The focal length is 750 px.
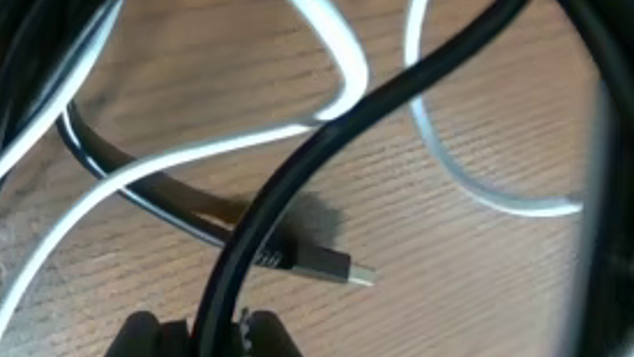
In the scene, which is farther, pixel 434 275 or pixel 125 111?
pixel 434 275

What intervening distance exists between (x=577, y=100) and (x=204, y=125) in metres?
0.152

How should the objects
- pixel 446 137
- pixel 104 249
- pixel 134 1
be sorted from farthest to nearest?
pixel 446 137
pixel 104 249
pixel 134 1

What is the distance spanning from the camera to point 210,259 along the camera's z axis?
17.5cm

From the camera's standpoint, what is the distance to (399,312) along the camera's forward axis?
0.244 metres

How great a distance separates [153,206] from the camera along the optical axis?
0.152 meters

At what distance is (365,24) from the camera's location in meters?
0.173

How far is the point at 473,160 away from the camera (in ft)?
0.766

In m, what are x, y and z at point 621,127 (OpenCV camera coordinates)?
(0.039, -0.007, 0.103)

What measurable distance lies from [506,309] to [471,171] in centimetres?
8.3

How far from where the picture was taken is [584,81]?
25.7 cm

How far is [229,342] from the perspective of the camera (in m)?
0.089

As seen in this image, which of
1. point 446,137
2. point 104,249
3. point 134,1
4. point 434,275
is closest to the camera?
point 134,1

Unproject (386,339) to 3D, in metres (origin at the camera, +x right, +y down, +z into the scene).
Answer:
(0.020, 0.050, 0.247)

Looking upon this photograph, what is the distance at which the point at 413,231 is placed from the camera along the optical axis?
22.9 cm

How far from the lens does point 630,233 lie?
10.4cm

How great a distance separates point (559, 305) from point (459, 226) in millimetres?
106

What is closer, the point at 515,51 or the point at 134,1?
the point at 134,1

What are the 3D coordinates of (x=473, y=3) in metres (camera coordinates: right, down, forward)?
(0.040, -0.046, 0.198)

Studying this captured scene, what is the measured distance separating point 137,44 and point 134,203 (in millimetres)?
35

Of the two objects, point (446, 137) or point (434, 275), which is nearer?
point (446, 137)

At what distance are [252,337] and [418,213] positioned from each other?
144 millimetres

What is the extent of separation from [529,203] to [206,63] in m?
0.156
